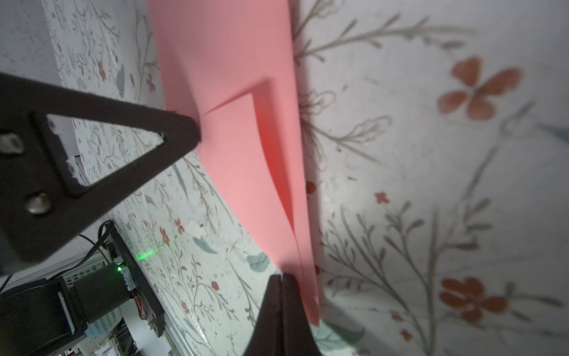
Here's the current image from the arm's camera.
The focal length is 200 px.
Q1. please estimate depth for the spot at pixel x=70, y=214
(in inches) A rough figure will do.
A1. Approx. 3 inches.

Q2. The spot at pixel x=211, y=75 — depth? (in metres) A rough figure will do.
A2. Approx. 0.09 metres.

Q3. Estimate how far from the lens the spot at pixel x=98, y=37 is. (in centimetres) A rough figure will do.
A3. Approx. 18 centimetres.

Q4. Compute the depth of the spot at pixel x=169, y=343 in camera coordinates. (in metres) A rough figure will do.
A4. Approx. 0.28 metres.

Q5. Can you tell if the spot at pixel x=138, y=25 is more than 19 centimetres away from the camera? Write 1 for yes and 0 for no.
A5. 0

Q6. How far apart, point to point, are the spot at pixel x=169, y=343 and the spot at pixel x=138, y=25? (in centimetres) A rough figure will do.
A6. Approx. 36 centimetres.

